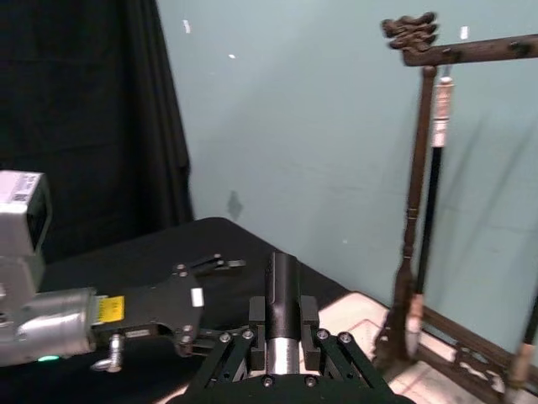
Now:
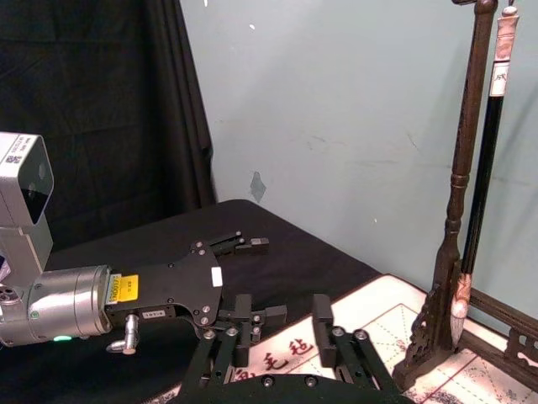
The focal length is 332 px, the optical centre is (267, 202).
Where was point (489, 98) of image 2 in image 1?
[432, 147]
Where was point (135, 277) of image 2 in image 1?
[121, 298]
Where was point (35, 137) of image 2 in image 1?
[39, 175]
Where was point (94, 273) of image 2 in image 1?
[82, 296]
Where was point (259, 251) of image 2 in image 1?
[236, 271]
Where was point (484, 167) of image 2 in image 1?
[430, 203]
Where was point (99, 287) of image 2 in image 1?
[86, 309]
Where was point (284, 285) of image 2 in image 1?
hidden
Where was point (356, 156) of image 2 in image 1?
[327, 182]
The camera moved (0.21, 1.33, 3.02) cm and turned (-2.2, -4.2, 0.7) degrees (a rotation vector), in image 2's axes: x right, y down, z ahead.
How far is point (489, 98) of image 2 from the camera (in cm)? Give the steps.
Same point in image 1: (432, 147)
Lens distortion: small
With the camera's turn undone = (432, 147) rotated by (2.2, 4.2, -0.7) degrees = (464, 129)
Shift in y = 129 − 98 = 31 px
Pixels from centre = 129 − 202 = -73 px
Depth = (focal length × move down − pixels from centre × move ahead) ÷ shift = (332 × 1.33 − (-73) × 3.02) ÷ 31 = (441.56 − (-220.46)) ÷ 31 = 662.02 ÷ 31 = 21.4 cm
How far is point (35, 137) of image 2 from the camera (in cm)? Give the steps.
Same point in image 1: (39, 175)
Lens distortion: small
With the camera's turn undone = (39, 175) rotated by (2.2, 4.2, -0.7) degrees = (72, 166)
Shift in x = 72 − 35 = 37 px
Pixels from centre = 72 − 267 = -195 px
Depth = (focal length × move right − pixels from centre × move ahead) ÷ shift = (332 × 0.21 − (-195) × 3.02) ÷ 37 = (69.72 − (-588.9)) ÷ 37 = 658.62 ÷ 37 = 17.8 cm
